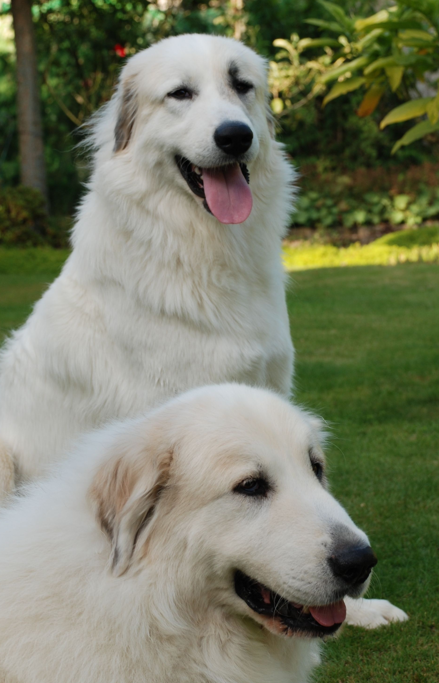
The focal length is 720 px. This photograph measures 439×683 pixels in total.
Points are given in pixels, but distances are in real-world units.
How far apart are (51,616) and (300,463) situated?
2.67 ft

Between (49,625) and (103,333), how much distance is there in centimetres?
154

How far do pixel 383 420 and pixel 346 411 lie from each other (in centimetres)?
32

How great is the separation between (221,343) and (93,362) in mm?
588

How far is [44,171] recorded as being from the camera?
15642 millimetres

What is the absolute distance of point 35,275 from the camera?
12622 millimetres

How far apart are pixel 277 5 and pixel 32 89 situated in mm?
6129

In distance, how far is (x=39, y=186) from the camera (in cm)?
1552

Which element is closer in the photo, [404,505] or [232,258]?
[232,258]

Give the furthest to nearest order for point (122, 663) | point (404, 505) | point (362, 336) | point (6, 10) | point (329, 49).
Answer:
point (6, 10) → point (329, 49) → point (362, 336) → point (404, 505) → point (122, 663)

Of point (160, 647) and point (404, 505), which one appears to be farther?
point (404, 505)

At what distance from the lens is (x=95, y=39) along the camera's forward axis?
17470mm

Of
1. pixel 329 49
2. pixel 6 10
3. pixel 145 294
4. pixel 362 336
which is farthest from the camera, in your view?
pixel 6 10

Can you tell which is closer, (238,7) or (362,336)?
(362,336)

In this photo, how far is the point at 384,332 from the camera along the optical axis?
26.5 ft

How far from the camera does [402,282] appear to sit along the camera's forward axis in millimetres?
10520

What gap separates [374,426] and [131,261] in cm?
263

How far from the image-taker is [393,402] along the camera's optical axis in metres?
5.74

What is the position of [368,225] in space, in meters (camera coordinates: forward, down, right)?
(15.44, -2.50, 3.21)

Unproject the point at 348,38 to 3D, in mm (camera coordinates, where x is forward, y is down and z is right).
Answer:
(4935, -2085, 884)

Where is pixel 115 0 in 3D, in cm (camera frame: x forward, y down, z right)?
(1660, -788, -241)

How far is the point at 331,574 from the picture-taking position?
6.12 feet

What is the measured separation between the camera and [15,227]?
14.8m
